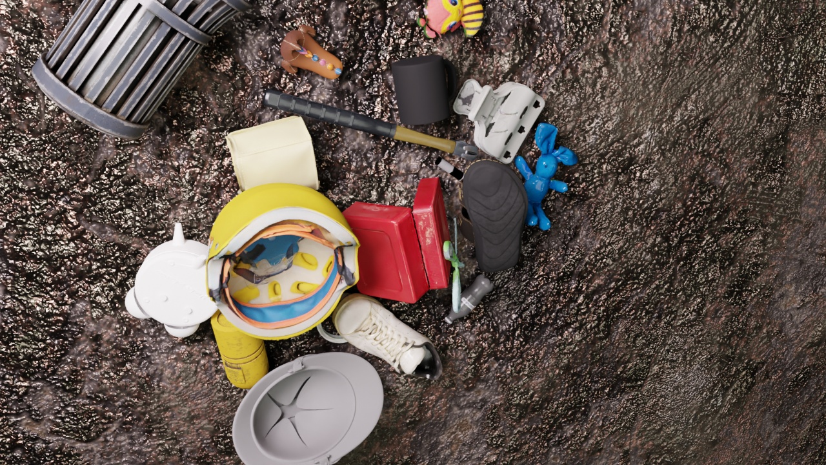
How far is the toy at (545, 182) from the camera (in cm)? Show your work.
Edges: (543, 122), (546, 230)
Physical span across the line of sight ~ 18.5 cm
Apparent span = sqrt((546 - 543)**2 + (230 - 122)**2) = 108 px
Focal length ~ 590 px
Depth = focal length * physical span / apparent span = 590 * 18.5 / 108 = 101.1 cm
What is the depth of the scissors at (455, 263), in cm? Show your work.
Edges: (455, 217), (456, 312)
Physical span across the line of sight ~ 15.9 cm
Apparent span = sqrt((456 - 455)**2 + (312 - 217)**2) = 95 px
Depth = focal length * physical span / apparent span = 590 * 15.9 / 95 = 98.7 cm
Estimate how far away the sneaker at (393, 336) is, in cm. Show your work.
Edges: (337, 306), (441, 369)
Physical span across the line of sight ~ 21.0 cm
Apparent span = sqrt((441 - 337)**2 + (369 - 306)**2) = 122 px
Depth = focal length * physical span / apparent span = 590 * 21.0 / 122 = 101.6 cm
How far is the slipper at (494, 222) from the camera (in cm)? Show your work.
Edges: (482, 159), (511, 267)
Physical span across the line of sight ~ 18.8 cm
Apparent span = sqrt((511 - 482)**2 + (267 - 159)**2) = 112 px
Depth = focal length * physical span / apparent span = 590 * 18.8 / 112 = 99.0 cm
